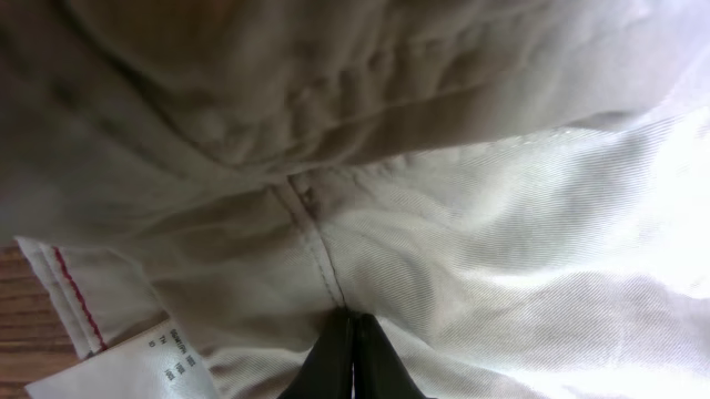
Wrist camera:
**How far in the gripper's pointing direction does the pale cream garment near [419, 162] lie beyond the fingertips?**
Roughly 0.5 centimeters.

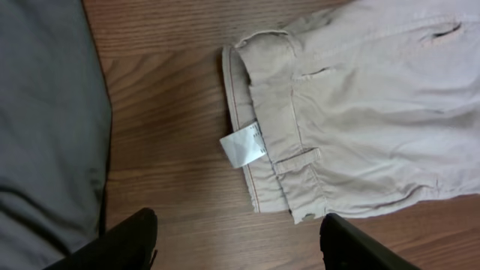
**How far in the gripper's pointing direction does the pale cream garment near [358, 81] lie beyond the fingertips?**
Roughly 20.8 centimeters.

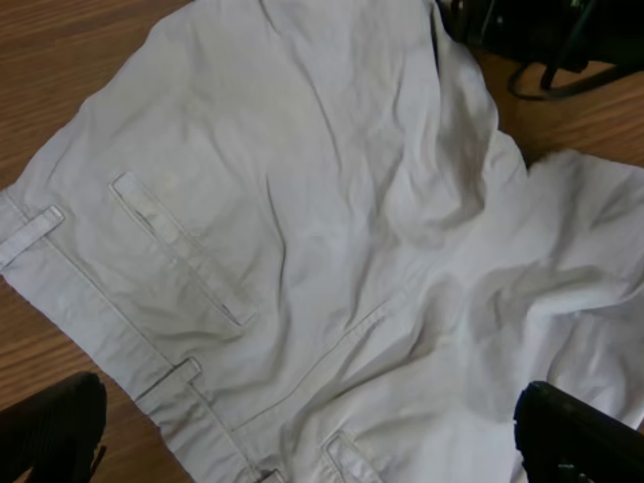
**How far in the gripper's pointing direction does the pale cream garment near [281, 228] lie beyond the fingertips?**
Roughly 24.6 centimeters.

